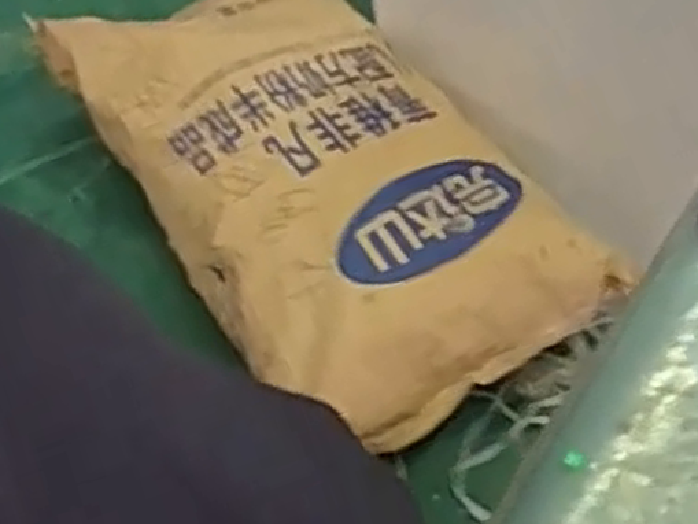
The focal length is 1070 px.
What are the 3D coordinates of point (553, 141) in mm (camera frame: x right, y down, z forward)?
(293, -173, 1539)

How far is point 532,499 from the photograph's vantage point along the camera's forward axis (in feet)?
1.676

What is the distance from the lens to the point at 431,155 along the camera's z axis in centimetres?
132.4

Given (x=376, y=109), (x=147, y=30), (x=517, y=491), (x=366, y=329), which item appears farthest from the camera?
(x=147, y=30)

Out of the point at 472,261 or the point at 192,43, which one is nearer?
the point at 472,261

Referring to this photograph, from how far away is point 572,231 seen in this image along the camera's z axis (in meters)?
1.274

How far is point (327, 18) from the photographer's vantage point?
4.973 feet

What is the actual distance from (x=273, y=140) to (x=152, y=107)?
18.7 centimetres

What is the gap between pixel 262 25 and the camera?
1.495 metres

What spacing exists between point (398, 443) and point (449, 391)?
0.278 ft

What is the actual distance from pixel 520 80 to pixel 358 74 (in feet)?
0.815

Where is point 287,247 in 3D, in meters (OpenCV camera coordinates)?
(-0.073, -0.018, 1.262)

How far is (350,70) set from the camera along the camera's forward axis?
4.685 feet

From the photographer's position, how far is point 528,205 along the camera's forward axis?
128.9 centimetres

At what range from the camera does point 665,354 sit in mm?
553

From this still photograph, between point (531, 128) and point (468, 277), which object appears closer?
point (468, 277)

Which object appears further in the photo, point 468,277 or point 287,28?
point 287,28

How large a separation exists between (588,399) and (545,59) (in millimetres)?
1020

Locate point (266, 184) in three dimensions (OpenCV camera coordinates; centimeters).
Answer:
(-10.2, -9.6, 132.0)

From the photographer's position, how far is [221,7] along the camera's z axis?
1.577m

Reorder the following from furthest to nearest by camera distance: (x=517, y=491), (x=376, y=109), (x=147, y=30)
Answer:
(x=147, y=30) → (x=376, y=109) → (x=517, y=491)

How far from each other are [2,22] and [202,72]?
586mm

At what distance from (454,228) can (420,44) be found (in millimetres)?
404
